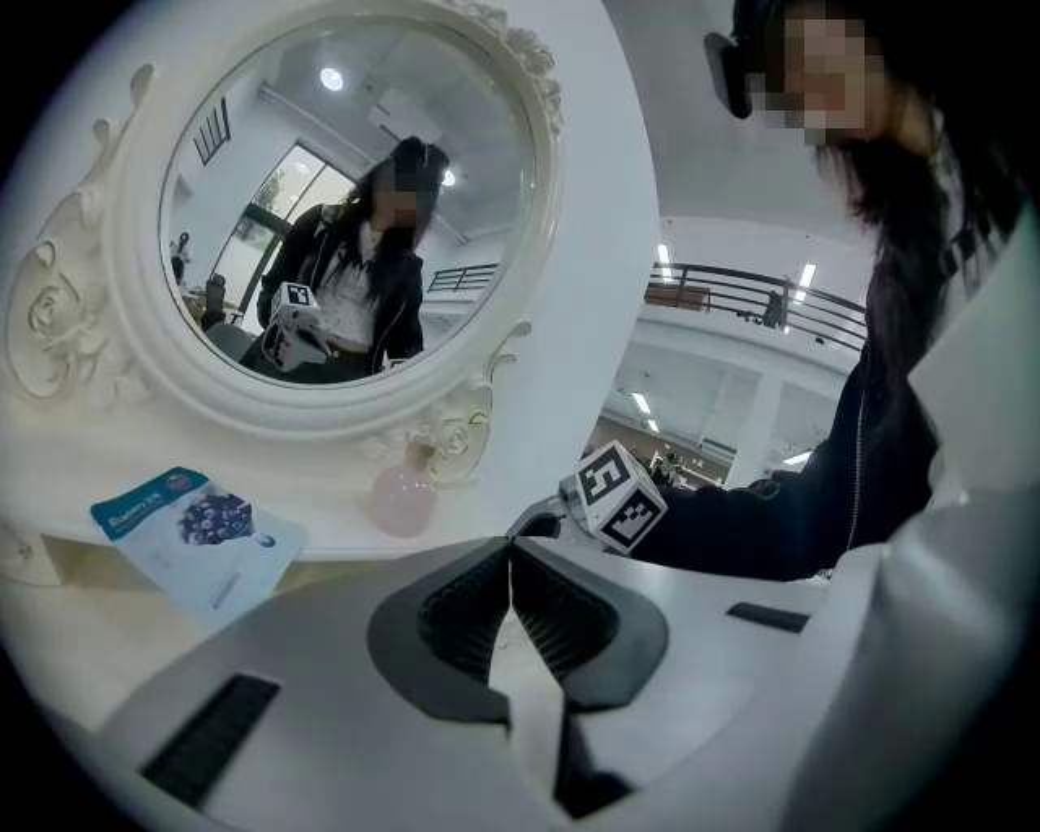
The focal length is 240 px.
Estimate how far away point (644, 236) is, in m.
0.733
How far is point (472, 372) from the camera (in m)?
0.354
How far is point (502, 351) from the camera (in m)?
0.388
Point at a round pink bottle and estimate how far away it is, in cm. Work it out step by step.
Position in the image: (400, 501)
Edge pixels: (372, 489), (433, 489)
Apparent size = 433 - 372 = 61 px
Real size ≈ 6.6 cm
Distance from the camera = focal length · real size / apparent size = 240 · 6.6 / 61 = 26.0 cm
